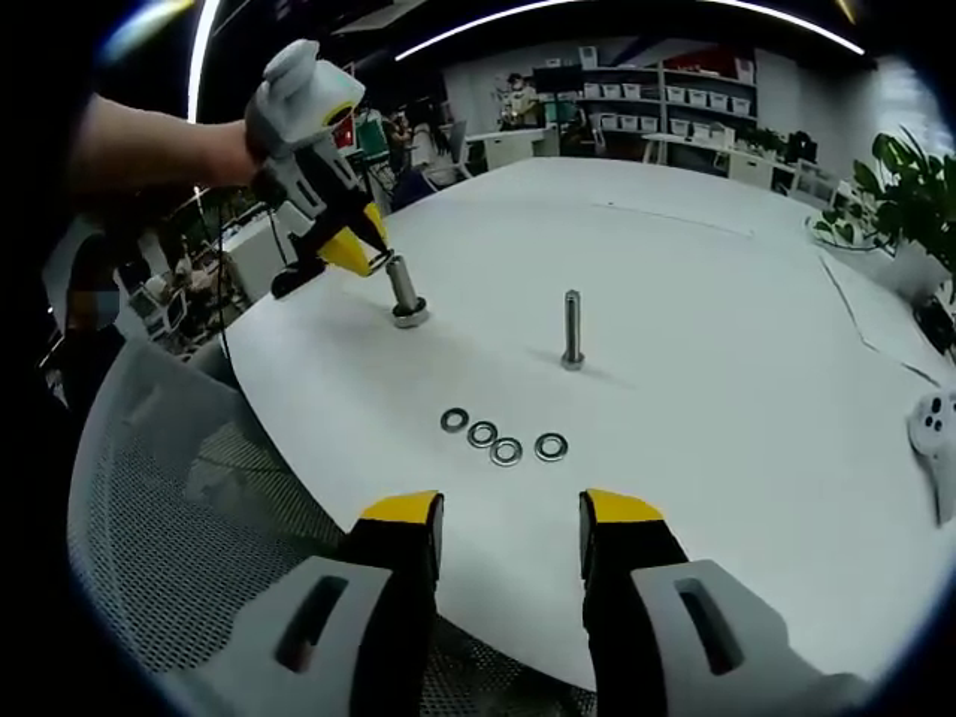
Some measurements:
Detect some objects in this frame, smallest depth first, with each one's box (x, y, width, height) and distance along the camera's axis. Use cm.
1. metal bolt: [562, 290, 22, 80], 22.6 cm
2. metal bolt: [385, 255, 44, 74], 29.5 cm
3. white storage bin: [639, 117, 20, 16], 364.3 cm
4. white storage bin: [620, 115, 18, 18], 382.9 cm
5. white storage bin: [600, 114, 20, 16], 398.2 cm

